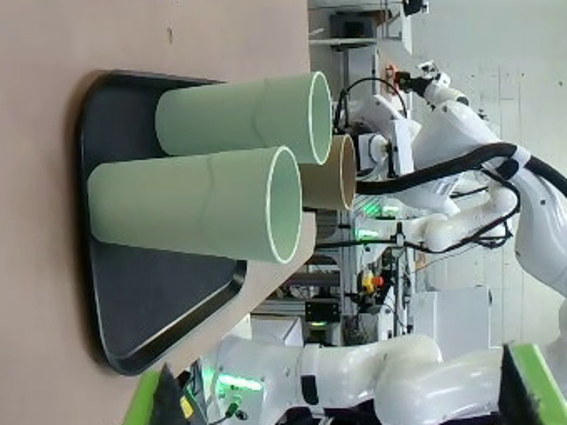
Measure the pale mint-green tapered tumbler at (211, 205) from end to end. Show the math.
Physical size ~ 16.9 cm
Endpoints: (89, 205), (301, 205)
Size in pixels = 301 - 89 = 212 px
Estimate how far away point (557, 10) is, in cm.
487.1
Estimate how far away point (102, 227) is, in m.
0.443
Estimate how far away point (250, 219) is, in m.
0.404
